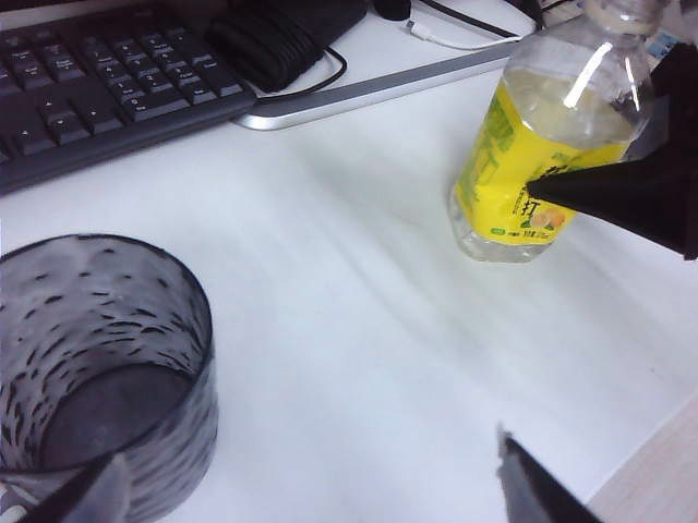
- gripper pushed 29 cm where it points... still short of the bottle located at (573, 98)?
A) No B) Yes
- A) No
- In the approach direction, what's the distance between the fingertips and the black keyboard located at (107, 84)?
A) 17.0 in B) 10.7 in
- B) 10.7 in
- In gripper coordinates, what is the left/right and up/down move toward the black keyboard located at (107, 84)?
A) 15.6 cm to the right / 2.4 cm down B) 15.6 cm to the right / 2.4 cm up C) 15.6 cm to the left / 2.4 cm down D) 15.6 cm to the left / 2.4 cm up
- D) 15.6 cm to the left / 2.4 cm up
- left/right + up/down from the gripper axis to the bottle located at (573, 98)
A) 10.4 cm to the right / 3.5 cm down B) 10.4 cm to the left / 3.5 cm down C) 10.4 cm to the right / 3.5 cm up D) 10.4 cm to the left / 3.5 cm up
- C) 10.4 cm to the right / 3.5 cm up
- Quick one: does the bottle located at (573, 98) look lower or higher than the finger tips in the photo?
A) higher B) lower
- A) higher
